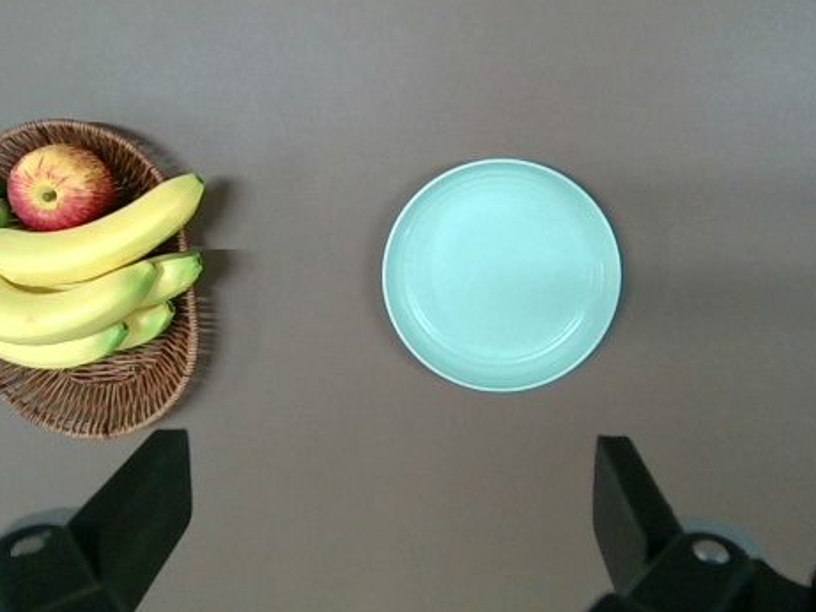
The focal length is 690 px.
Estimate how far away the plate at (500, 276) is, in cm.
57.9
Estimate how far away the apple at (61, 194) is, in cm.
54.4
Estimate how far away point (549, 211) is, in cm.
58.4
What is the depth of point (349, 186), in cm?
59.4
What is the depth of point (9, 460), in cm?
64.1
